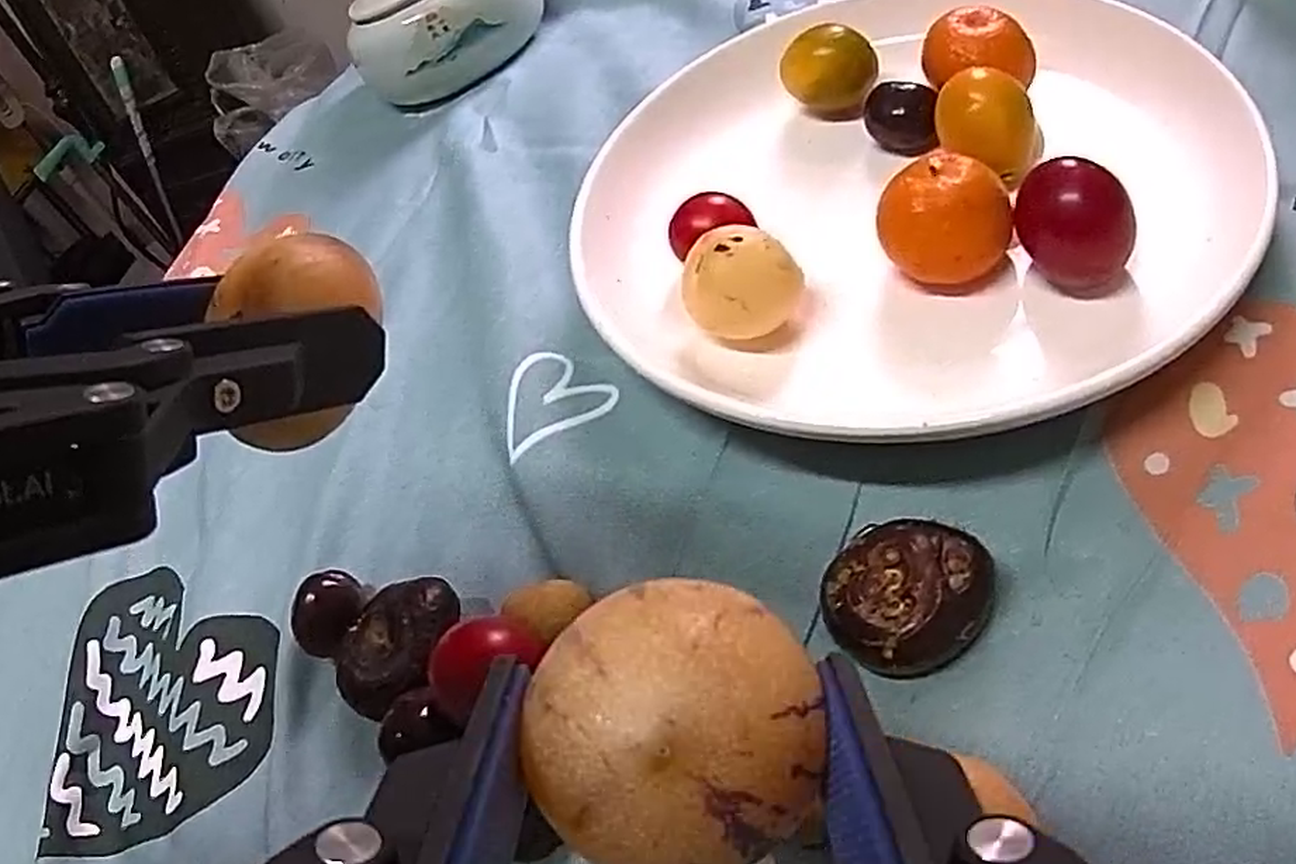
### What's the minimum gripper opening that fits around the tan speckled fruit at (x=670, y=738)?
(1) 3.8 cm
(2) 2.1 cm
(1) 3.8 cm

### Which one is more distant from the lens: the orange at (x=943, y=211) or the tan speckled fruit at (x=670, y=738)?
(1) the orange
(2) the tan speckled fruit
(1) the orange

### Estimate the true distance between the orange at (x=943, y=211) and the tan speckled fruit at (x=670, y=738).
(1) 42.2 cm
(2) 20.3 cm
(2) 20.3 cm

